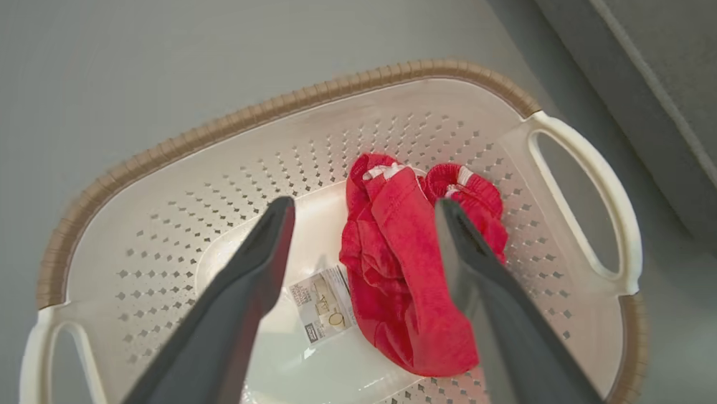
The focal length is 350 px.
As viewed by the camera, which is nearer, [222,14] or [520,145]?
[520,145]

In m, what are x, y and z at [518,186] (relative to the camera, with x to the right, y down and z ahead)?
(0.120, -0.012, 0.264)

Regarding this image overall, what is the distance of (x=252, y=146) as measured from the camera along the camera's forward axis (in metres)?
0.213

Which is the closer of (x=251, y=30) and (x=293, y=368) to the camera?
(x=293, y=368)

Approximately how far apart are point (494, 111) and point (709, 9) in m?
0.157

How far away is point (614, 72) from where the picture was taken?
31.7cm

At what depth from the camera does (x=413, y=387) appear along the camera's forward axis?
0.312 metres

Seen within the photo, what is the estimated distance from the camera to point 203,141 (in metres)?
0.188

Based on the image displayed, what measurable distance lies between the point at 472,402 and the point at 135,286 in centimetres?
24.7

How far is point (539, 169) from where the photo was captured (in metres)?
0.239

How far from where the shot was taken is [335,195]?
1.108 ft

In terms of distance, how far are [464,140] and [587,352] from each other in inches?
6.51

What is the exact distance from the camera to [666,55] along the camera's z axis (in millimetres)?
257

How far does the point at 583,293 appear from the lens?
23.4 cm

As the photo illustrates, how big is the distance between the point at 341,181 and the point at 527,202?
158 millimetres

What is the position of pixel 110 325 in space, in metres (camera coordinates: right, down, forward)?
(-0.134, 0.067, 0.187)

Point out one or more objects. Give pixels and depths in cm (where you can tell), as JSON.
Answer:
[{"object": "paper label", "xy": [323, 308], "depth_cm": 32.8}, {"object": "red garment", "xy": [398, 265], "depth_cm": 28.6}, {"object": "white handle", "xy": [602, 186]}]

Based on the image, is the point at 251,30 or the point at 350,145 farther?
the point at 251,30
